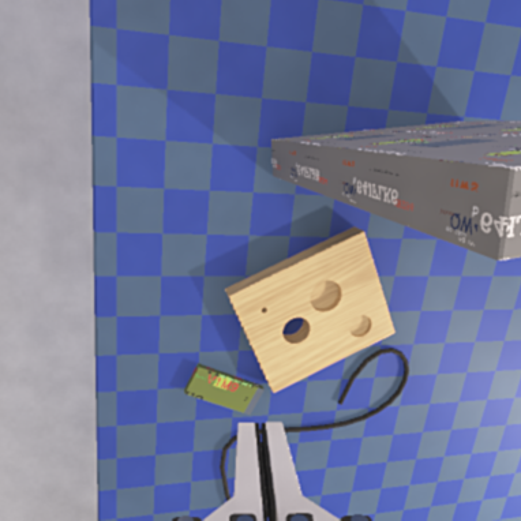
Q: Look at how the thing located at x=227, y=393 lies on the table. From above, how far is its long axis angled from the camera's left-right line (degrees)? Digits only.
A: 29
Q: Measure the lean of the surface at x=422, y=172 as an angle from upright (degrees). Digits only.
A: 0
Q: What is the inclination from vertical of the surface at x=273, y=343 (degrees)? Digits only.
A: 90
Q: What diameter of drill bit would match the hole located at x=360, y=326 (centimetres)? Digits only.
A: 2
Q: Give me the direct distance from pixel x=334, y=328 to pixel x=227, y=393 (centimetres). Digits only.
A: 10
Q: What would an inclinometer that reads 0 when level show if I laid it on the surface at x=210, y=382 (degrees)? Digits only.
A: 0
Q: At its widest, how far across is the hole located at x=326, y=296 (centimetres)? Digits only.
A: 3
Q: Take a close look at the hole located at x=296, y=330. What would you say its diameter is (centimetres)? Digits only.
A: 2
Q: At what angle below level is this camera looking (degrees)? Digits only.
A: 66
